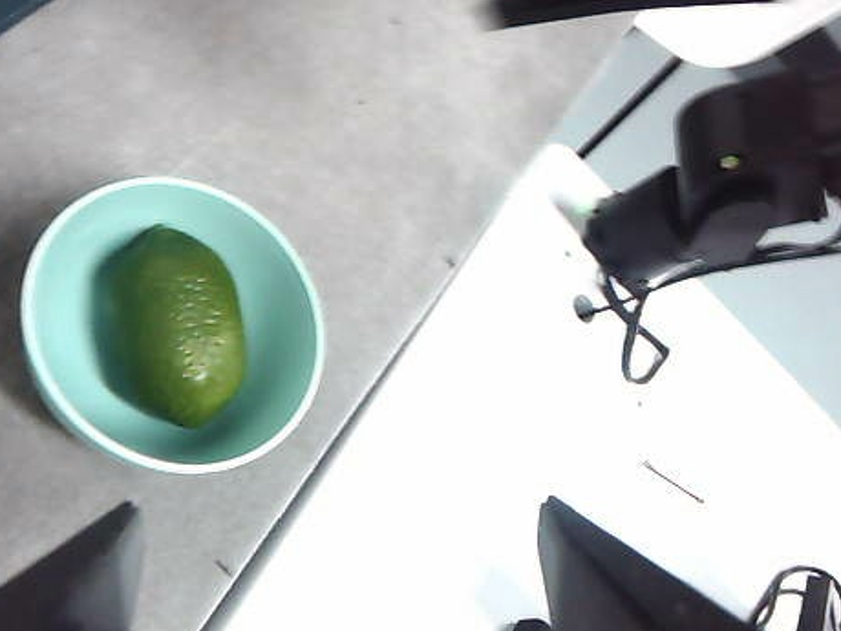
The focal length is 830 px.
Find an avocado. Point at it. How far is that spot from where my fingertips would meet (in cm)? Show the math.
Where the fingertips would meet: pixel (349, 522), depth ≈ 12.3 cm
Avocado: pixel (170, 326), depth ≈ 32.6 cm
Ahead = object depth - fingertip depth = 32.6 - 12.3 = 20.3 cm
Right of the fingertips ≈ -6.8 cm
Down from the fingertips ≈ -2.8 cm
Total distance = √(ahead² + right² + down²) = √(20.3² + (-6.8)² + (-2.8)²) = 21.6 cm
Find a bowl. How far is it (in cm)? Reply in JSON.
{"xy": [42, 277], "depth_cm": 31.6}
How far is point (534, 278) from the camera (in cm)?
52.0
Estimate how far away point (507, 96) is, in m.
0.569
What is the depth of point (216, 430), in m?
0.346
